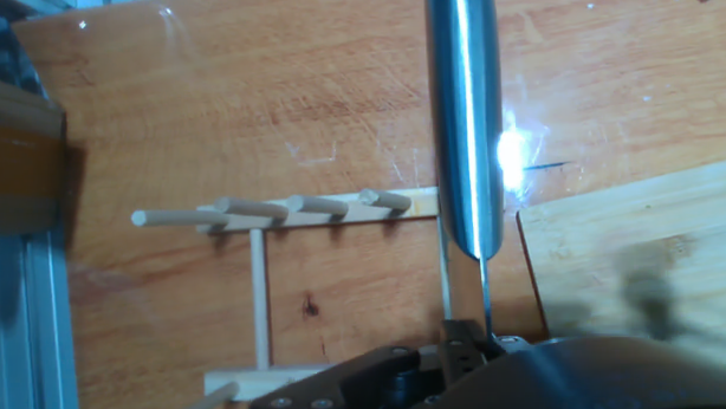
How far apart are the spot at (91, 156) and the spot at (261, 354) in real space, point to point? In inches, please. roughly 8.1 inches
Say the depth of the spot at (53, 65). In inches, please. roughly 16.6 inches
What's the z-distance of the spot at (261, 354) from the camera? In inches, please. roughly 14.6 inches
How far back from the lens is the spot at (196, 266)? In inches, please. roughly 15.6 inches
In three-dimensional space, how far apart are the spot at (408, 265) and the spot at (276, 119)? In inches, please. roughly 5.6 inches
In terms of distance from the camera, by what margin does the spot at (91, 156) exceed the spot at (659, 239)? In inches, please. roughly 4.1 inches
